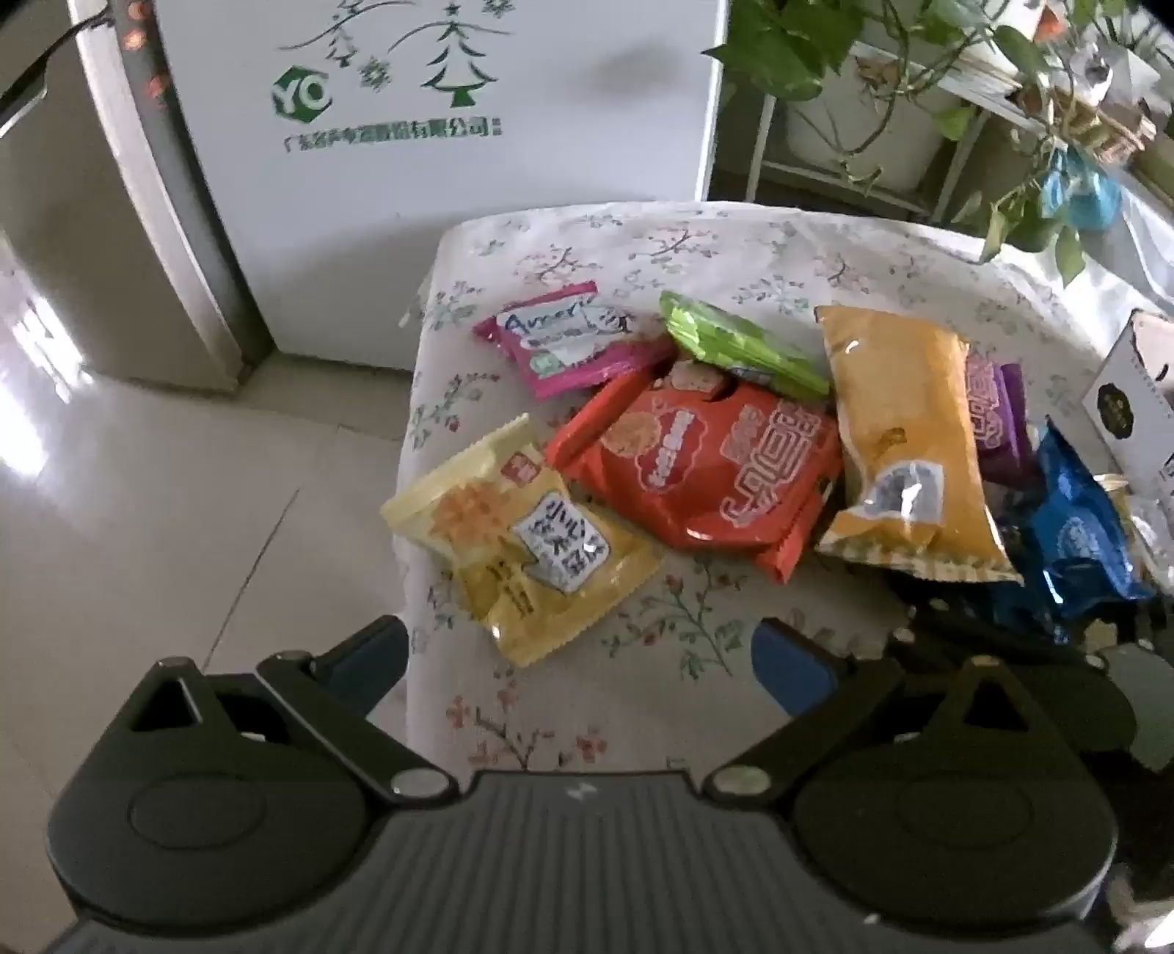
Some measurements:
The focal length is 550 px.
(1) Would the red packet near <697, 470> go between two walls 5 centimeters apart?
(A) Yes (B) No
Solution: B
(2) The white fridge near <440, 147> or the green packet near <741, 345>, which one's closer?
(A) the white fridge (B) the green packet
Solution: B
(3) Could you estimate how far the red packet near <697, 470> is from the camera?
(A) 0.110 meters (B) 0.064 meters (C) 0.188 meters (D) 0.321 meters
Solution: C
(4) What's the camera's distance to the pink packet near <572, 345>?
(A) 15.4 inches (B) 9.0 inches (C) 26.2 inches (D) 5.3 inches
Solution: B
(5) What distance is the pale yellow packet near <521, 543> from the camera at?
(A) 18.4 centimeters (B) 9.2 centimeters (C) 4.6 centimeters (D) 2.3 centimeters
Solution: A
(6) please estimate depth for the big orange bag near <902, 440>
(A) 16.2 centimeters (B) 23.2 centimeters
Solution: A
